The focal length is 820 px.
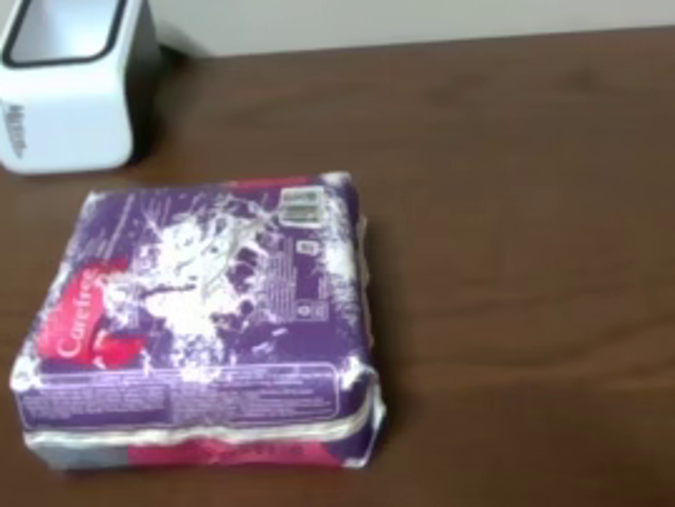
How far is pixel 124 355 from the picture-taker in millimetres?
280

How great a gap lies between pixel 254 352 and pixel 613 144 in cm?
27.6

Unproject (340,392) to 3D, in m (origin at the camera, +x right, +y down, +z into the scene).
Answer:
(0.001, 0.045, 0.272)

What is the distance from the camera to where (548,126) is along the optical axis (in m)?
0.48

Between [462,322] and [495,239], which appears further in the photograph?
[495,239]

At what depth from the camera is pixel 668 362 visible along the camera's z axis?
32.4 cm

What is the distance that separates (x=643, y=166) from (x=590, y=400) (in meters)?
0.17

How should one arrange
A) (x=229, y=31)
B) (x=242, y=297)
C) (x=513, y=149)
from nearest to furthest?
(x=242, y=297), (x=513, y=149), (x=229, y=31)

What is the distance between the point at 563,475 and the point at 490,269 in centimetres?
11.6

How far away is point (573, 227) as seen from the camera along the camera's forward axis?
1.311 ft

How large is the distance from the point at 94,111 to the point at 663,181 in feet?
1.05

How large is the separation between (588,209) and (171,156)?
0.25 m

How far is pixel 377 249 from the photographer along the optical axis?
1.331 ft

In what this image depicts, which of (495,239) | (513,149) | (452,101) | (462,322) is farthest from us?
(452,101)

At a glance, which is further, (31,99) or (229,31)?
(229,31)

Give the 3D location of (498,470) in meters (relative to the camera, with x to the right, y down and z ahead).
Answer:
(0.057, 0.076, 0.295)

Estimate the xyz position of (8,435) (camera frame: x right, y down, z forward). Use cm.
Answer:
(-13.1, 7.2, 33.6)

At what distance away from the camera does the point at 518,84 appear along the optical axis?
1.730ft

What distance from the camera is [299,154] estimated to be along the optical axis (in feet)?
1.60

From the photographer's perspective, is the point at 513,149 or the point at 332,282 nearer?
the point at 332,282

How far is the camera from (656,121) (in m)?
0.47

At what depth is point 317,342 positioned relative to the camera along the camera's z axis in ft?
0.91

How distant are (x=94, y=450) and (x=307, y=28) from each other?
0.38 m
